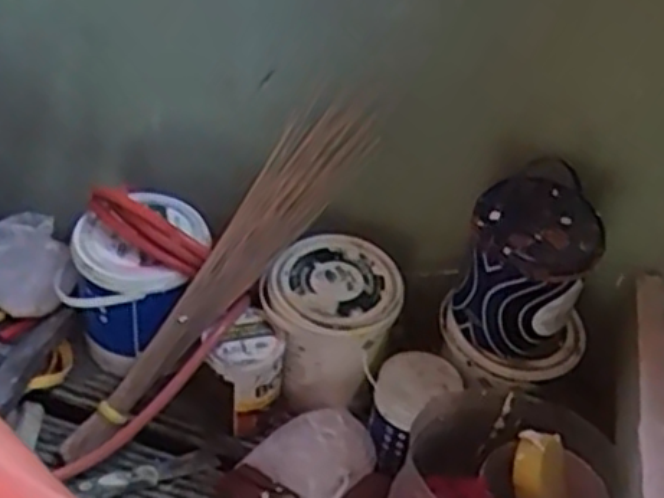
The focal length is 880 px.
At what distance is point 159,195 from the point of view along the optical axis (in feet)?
4.038

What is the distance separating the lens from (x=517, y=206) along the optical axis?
1023 millimetres

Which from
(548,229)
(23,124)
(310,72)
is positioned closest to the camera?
(548,229)

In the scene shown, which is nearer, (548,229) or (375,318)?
(548,229)

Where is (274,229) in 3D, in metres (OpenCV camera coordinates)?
(-0.073, -0.025, 1.115)

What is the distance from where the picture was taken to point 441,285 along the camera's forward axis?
153.6cm

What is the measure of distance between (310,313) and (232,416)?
170mm

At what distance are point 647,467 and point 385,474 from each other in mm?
331

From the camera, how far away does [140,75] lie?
120.8 centimetres

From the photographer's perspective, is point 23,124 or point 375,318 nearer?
point 375,318

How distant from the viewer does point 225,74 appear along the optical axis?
1.140m

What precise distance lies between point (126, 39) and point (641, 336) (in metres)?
0.779

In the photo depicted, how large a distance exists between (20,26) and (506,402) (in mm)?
833

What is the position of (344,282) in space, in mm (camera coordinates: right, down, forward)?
(17, 44, 1150)

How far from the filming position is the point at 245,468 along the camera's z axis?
108.7 cm

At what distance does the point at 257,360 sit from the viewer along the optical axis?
3.601 feet

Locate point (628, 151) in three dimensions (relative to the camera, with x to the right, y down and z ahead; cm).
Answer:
(35.5, -11.6, 105.0)

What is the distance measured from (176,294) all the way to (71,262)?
155 mm

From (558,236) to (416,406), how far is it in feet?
0.866

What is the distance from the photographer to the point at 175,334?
1104 mm

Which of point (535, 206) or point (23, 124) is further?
point (23, 124)

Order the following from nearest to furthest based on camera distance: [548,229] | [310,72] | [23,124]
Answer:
[548,229] → [310,72] → [23,124]

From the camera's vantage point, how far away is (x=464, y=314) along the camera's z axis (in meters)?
1.109
